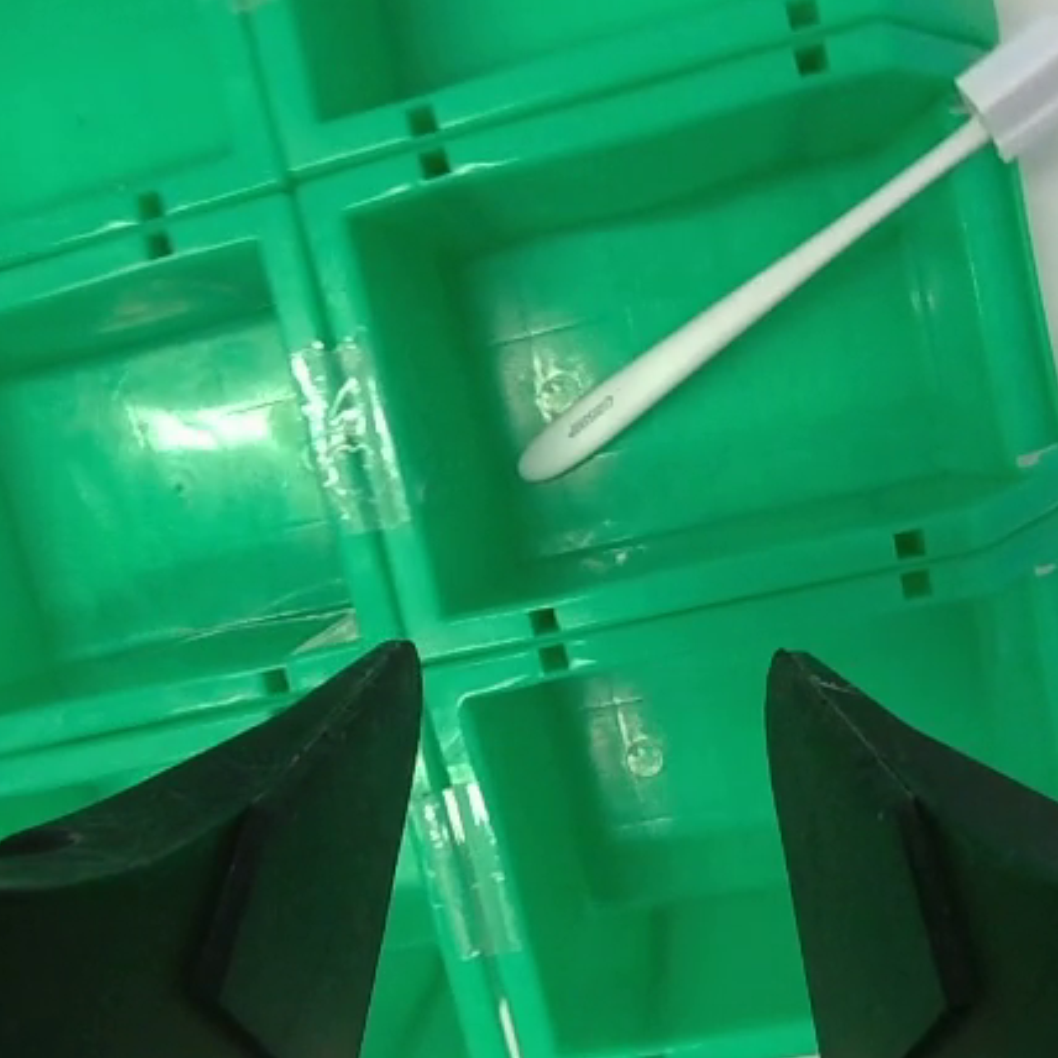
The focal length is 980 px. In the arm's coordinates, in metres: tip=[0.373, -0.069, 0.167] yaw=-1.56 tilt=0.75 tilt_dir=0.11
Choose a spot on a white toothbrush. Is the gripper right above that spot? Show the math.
White toothbrush: pixel (1022, 90)
Spot straight below the gripper: (628, 579)
Offset right in the picture ≈ 0.093 m
Offset up in the picture ≈ 0.117 m
Picture right, in the arm's axes = (cos(yaw), sin(yaw)) = (cos(-1.56), sin(-1.56)) = (0.011, -1.000)
Picture up, in the arm's axes = (-sin(yaw), cos(yaw)) = (1.000, 0.011)
Move = offset right × picture right + offset up × picture up = 0.093 × (0.011, -1.000) + 0.117 × (1.000, 0.011) = (0.118, -0.092) m
Target = tip + move = (0.373, -0.069) + (0.118, -0.092) = (0.491, -0.161) m
Length of the move = √(0.118² + (-0.092)²) = 0.150 m
Lined up (within 0.02 m)? 0.150 ≥ 0.02, so no
